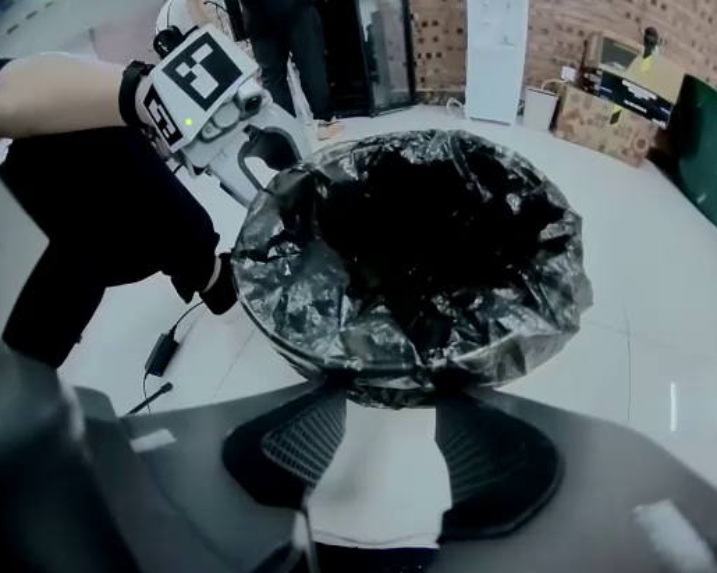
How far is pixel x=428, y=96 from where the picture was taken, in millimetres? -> Depth: 1220 mm.
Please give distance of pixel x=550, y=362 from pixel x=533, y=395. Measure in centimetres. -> It's about 7.2 cm.
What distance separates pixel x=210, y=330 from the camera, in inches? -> Approximately 20.5 in.
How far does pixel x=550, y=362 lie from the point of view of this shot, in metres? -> Roughly 0.273 m.
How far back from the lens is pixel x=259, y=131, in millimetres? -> 186 mm from the camera.
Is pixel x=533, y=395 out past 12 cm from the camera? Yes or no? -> Yes.
